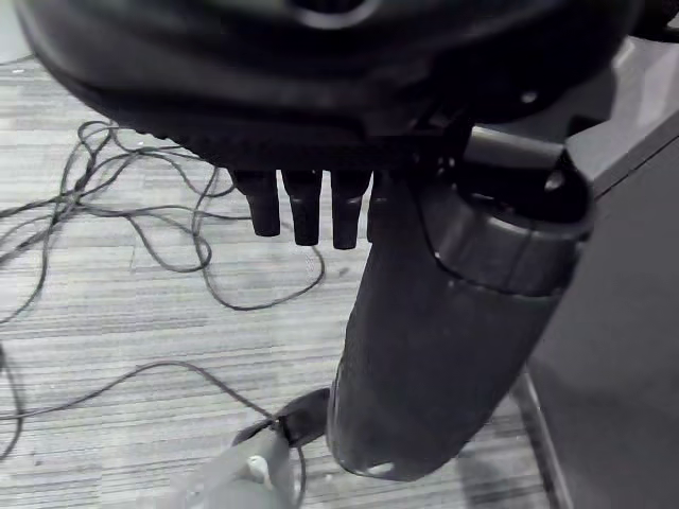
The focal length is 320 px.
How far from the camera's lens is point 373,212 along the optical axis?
0.069m

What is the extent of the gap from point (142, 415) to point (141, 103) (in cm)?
60.4

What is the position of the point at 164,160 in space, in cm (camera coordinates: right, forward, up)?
(-42.7, 72.0, 24.1)

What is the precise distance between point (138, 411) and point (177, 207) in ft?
1.277

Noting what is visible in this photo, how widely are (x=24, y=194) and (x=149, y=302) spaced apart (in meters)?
0.372

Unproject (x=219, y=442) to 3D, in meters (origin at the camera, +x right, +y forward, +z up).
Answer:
(-0.211, 0.499, -0.270)

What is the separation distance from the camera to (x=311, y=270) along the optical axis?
639mm

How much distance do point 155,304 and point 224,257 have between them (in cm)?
14.4

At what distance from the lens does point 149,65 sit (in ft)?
0.142

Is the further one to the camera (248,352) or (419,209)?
(248,352)

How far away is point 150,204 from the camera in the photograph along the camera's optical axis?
66.3 cm

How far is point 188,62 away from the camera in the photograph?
0.141 ft

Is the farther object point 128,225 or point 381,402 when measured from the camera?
point 128,225

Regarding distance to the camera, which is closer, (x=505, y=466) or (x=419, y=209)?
(x=419, y=209)

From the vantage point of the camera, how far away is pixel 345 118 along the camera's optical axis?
50mm

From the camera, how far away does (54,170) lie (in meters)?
0.674

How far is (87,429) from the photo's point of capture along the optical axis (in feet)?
1.608

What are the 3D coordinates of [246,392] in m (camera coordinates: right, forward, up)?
(-0.179, 0.530, -0.205)

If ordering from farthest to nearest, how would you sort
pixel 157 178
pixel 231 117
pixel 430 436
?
1. pixel 157 178
2. pixel 430 436
3. pixel 231 117

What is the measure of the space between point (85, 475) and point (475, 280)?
658 mm

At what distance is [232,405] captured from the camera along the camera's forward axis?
20.50 inches

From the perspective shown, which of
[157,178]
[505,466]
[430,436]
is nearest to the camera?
[430,436]

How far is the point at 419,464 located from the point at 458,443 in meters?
0.014
